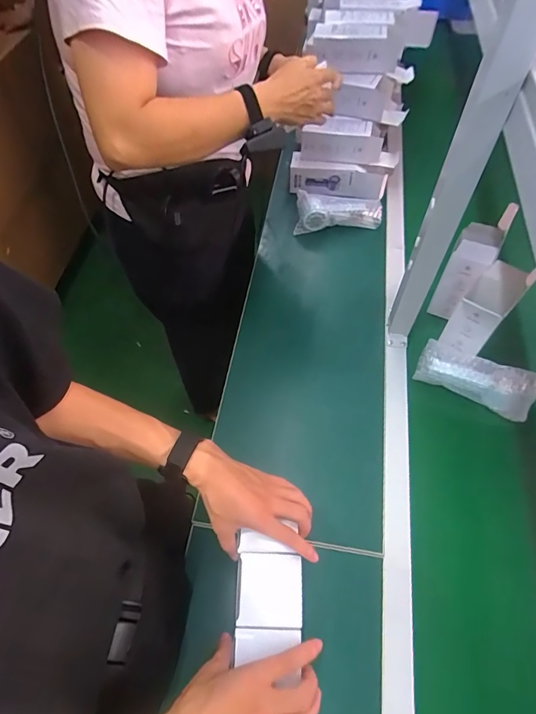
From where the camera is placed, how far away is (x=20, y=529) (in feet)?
0.843

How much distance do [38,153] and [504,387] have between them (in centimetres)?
177.5

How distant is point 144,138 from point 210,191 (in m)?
0.189

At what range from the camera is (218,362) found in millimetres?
1109

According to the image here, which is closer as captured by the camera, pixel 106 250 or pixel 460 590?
pixel 460 590

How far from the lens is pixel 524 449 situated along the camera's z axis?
28.63 inches

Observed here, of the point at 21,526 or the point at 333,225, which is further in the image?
the point at 333,225

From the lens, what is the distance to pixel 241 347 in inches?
38.36

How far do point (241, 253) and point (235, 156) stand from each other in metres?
0.486

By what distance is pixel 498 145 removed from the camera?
20.77 inches

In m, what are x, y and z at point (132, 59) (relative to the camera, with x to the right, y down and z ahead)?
(-0.167, -0.364, 0.508)

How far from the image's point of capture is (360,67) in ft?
3.346

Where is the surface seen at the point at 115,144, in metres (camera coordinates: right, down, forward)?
(-0.204, -0.283, 0.550)

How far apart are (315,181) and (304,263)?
240mm

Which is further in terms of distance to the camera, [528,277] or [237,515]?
[528,277]

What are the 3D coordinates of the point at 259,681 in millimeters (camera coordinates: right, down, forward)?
(-8, 302, 370)

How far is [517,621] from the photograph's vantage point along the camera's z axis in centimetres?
63.8

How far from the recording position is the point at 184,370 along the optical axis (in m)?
1.200

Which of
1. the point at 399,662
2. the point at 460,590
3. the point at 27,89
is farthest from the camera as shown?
the point at 27,89

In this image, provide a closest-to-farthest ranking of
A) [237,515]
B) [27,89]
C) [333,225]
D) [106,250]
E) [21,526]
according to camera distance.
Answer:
[21,526], [237,515], [333,225], [27,89], [106,250]

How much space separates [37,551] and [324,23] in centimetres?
118.5

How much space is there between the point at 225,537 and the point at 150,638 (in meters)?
0.140

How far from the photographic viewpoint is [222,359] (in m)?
1.095
